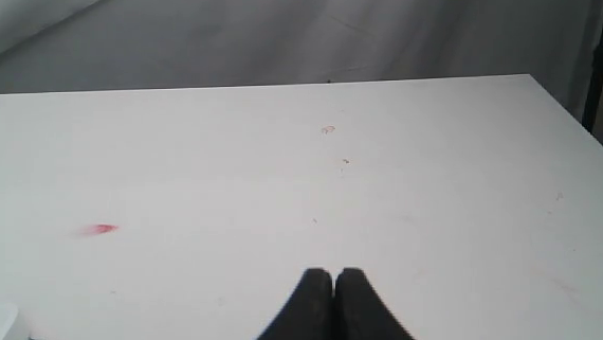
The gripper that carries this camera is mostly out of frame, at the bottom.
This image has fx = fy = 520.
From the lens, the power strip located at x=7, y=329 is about 0.30 metres away.
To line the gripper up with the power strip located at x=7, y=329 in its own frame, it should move 0.18 metres to the left and 0.11 metres down.
